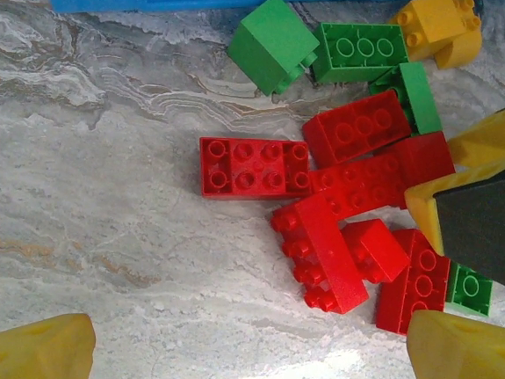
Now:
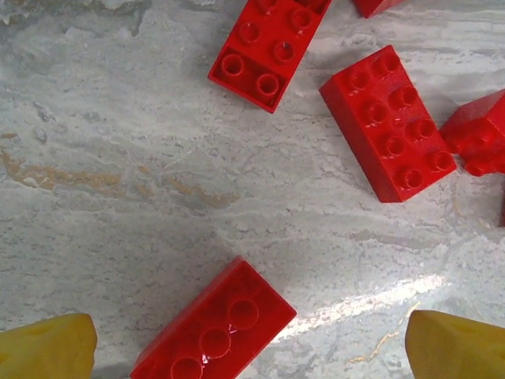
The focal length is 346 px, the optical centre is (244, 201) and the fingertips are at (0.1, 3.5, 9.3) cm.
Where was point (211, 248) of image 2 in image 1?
[127, 323]
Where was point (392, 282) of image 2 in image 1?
[283, 366]
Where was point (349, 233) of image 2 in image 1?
[251, 320]
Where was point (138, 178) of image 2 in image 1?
[70, 252]
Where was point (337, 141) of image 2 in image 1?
[250, 240]
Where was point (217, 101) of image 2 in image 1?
[153, 194]
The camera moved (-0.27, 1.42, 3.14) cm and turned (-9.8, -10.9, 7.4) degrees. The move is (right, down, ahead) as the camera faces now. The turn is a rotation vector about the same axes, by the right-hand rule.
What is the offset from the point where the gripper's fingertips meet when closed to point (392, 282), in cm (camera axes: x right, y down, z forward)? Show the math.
Match in image 1: (283, 366)
Lens distortion: small
Without the rotation = (283, 366) rotated by (9.8, 10.9, -7.4) degrees = (364, 293)
Parallax in x = 364 − 392 = -28 px
Pixels from centre = 364 − 244 = 120 px
Depth = (focal length × move right − pixels from centre × move ahead) / parallax = (346 × (-0.27) − 120 × 3.14) / (-28) = (-93.42 − 376.8) / (-28) = -470.22 / (-28) = 16.8 cm
Right of the camera = (x − centre x) × depth / focal length = (392 − 244) × 16.8 / 346 = 7.2 cm
Down from the camera = (y − centre y) × depth / focal length = (282 − 201) × 16.8 / 346 = 3.9 cm
Offset = (right, down, depth) − fingertips = (7.2, 3.9, 16.8) − (0.1, 3.5, 9.3) = (7.1, 0.4, 7.5) cm
If I closed now, would that point be between the fingertips? no
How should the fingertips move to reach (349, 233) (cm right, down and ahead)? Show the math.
Match in image 1: (251, 320)
Lens distortion: small
Without the rotation = (251, 320) rotated by (9.8, 10.9, -7.4) degrees = (328, 253)
Parallax in x = 328 − 349 = -21 px
Pixels from centre = 328 − 244 = 84 px
Depth = (focal length × move right − pixels from centre × move ahead) / parallax = (346 × (-0.27) − 84 × 3.14) / (-21) = (-93.42 − 263.76) / (-21) = -357.18 / (-21) = 17.0 cm
Right of the camera = (x − centre x) × depth / focal length = (349 − 244) × 17.0 / 346 = 5.2 cm
Down from the camera = (y − centre y) × depth / focal length = (233 − 201) × 17.0 / 346 = 1.6 cm
Offset = (right, down, depth) − fingertips = (5.2, 1.6, 17.0) − (0.1, 3.5, 9.3) = (5.1, -1.9, 7.7) cm
If I closed now, would that point be between the fingertips? no
